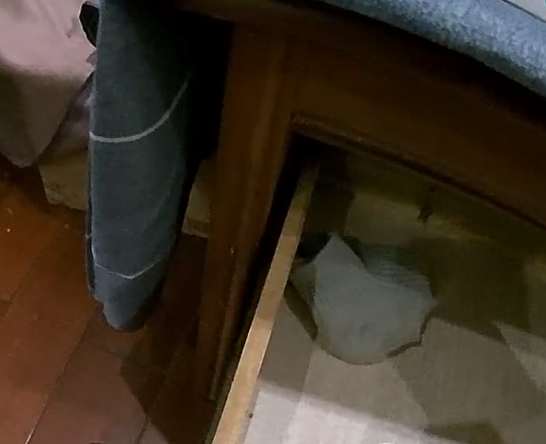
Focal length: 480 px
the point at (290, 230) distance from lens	24.9cm
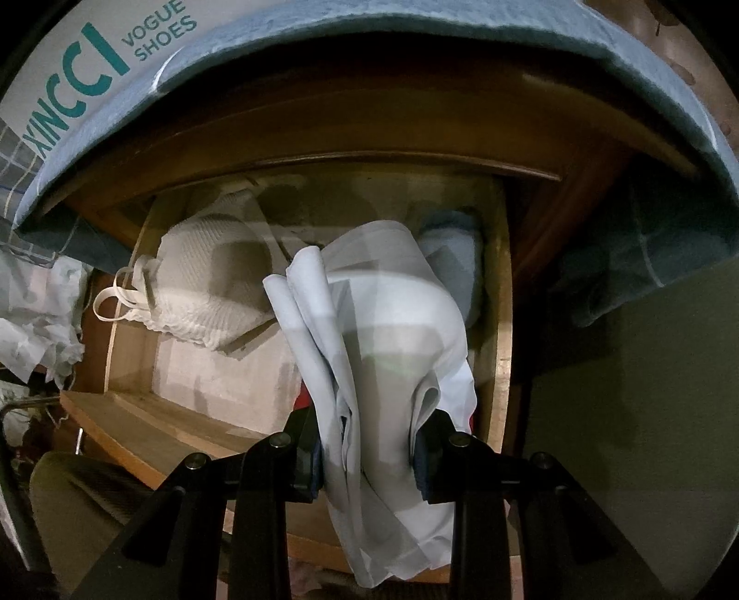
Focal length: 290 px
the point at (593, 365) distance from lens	19.9cm
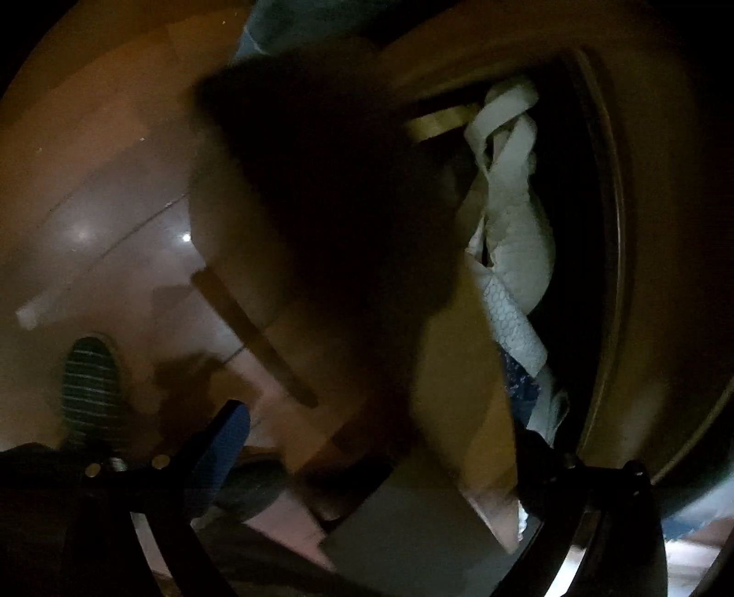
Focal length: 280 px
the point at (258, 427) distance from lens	15.5cm
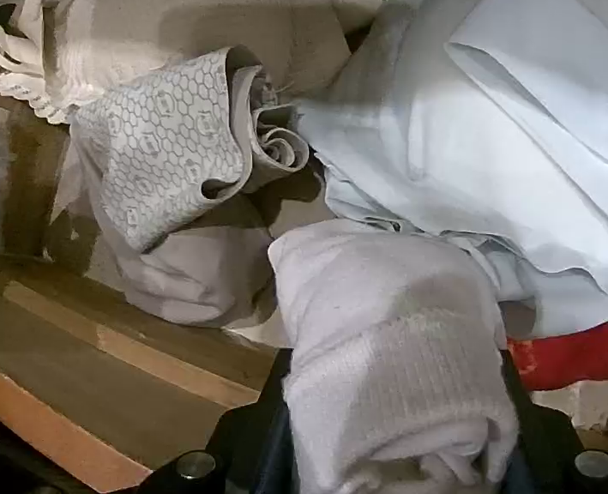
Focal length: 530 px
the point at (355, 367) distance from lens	10.0cm
